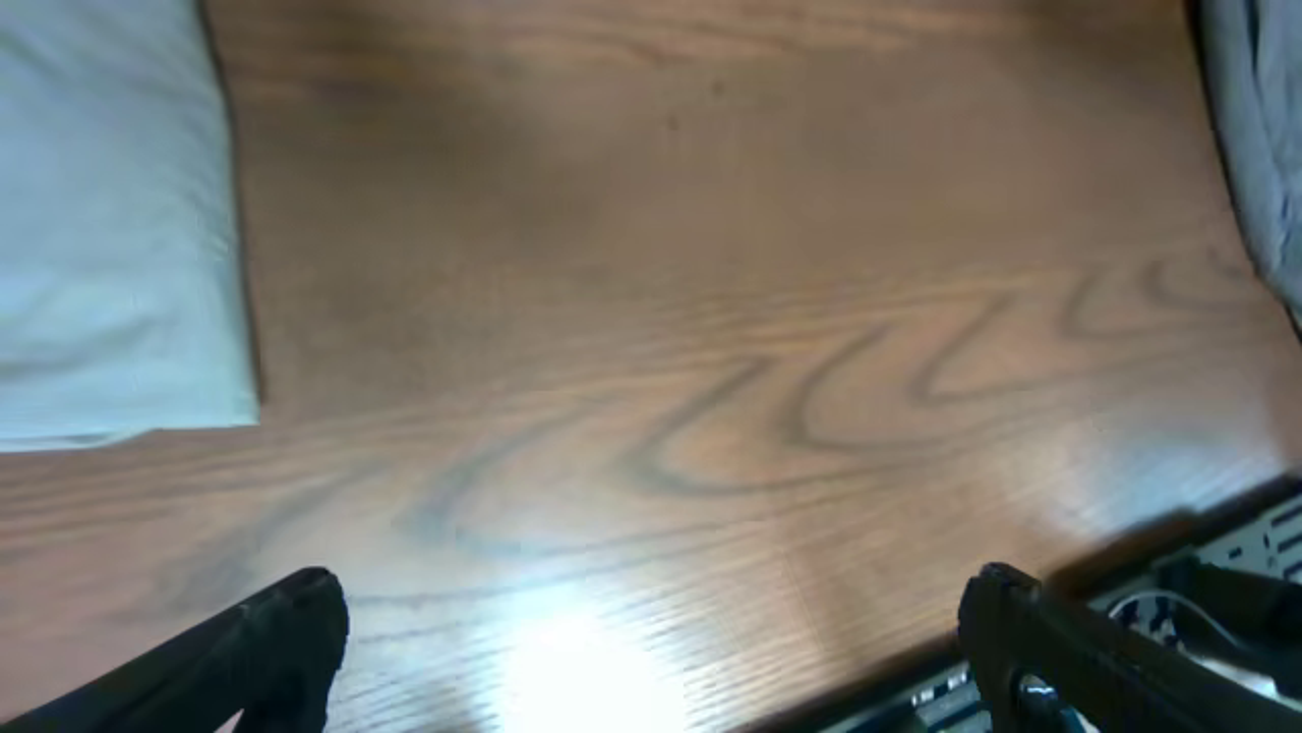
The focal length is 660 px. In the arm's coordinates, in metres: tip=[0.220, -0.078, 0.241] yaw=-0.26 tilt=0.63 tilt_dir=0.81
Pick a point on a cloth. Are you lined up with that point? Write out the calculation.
Cloth: pixel (125, 328)
Where the gripper would land if it went straight down: (484, 473)
Gap right in the image ≈ -0.145 m
Gap up in the image ≈ 0.062 m
Image right, in the arm's axes = (cos(yaw), sin(yaw)) = (cos(-0.26), sin(-0.26)) = (0.966, -0.257)
Image up, in the arm's axes = (-sin(yaw), cos(yaw)) = (0.257, 0.966)
Move = gap right * image right + gap up * image up = -0.145 * (0.966, -0.257) + 0.062 * (0.257, 0.966) = (-0.124, 0.097) m
New position = tip + move = (0.220, -0.078) + (-0.124, 0.097) = (0.096, 0.019) m
Length of the move = sqrt((-0.124)^2 + 0.097^2) = 0.157 m
Lined up (within 0.02 m)? 0.157 >= 0.02, so no
